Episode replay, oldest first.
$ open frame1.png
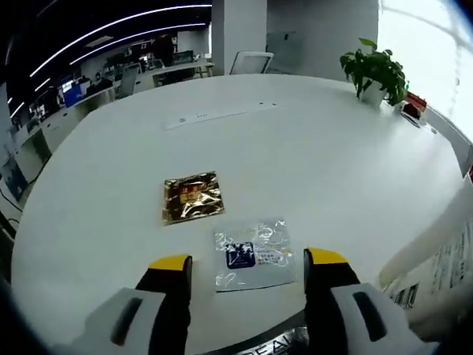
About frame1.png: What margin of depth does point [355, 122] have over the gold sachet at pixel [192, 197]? 16.9 cm
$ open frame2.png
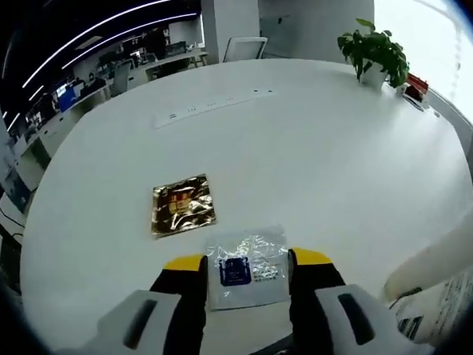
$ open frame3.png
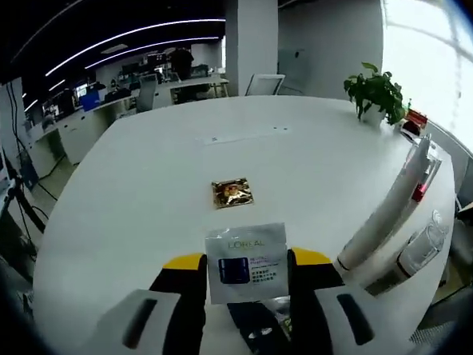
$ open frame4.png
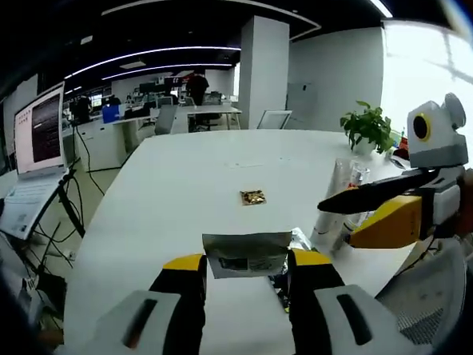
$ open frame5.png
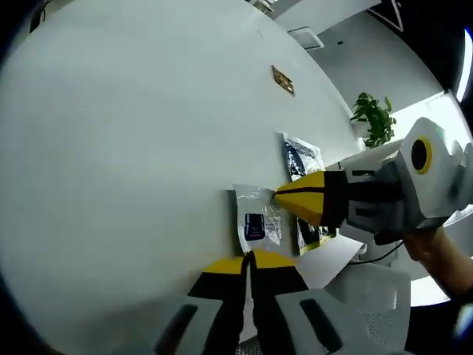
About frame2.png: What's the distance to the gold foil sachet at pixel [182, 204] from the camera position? 16.1 cm
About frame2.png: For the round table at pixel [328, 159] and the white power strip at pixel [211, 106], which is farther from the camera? the white power strip
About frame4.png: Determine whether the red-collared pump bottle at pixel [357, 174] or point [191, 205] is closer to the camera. the red-collared pump bottle at pixel [357, 174]
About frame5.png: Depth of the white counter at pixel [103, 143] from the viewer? 8.9 cm
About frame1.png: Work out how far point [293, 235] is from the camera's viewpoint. 14.1 cm
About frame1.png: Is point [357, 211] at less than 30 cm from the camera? yes
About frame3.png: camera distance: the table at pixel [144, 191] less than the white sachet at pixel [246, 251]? no
